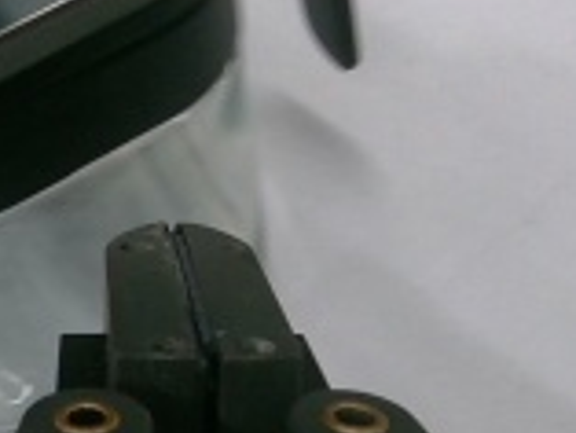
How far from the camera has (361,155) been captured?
17.9cm

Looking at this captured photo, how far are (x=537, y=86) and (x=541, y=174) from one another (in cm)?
2.4

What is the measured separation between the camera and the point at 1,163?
0.089m

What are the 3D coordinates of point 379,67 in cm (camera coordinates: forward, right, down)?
(19.3, 2.0, -3.4)

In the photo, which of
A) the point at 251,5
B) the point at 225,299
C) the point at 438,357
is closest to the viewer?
the point at 225,299

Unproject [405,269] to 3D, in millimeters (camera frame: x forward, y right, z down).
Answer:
(163, 22, 10)

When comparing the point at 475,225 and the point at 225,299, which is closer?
the point at 225,299

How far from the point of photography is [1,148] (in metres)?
0.087

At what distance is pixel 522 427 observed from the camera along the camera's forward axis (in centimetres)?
14.5

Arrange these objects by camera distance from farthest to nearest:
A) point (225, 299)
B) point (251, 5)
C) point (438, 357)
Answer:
1. point (251, 5)
2. point (438, 357)
3. point (225, 299)

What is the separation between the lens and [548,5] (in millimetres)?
201

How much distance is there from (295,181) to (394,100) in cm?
3.0

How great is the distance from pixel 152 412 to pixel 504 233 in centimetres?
10.7

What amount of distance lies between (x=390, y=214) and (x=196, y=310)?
90 millimetres

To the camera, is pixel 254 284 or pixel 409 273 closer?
pixel 254 284

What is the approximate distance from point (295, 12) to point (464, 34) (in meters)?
0.040

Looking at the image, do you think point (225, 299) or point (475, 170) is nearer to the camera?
point (225, 299)

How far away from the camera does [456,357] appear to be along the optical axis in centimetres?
15.2

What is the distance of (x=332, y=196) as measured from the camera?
0.569 ft

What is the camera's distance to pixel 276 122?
0.610ft

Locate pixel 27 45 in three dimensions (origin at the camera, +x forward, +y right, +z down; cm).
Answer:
(8.4, -2.8, -1.9)

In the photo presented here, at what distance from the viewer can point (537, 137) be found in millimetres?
179

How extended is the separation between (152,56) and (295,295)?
0.259 feet
